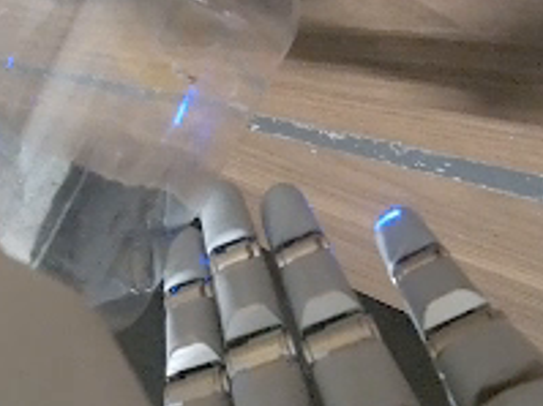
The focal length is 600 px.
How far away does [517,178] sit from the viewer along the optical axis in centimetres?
24.7

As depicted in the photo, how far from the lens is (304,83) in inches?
10.85

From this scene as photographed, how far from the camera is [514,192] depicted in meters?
0.257

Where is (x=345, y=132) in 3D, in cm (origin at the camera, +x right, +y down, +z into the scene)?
(3.0, -2.7, 29.5)

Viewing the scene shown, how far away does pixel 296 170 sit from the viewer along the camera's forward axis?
369 mm

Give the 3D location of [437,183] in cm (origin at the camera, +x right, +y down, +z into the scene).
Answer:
(6.9, -0.5, 28.7)

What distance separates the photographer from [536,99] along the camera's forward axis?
204 millimetres

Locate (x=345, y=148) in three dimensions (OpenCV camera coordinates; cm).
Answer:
(3.2, -2.2, 31.1)

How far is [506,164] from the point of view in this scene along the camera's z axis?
0.797 feet

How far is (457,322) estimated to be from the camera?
4.63 inches

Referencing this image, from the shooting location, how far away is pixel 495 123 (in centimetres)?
22.7

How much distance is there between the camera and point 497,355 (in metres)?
0.106
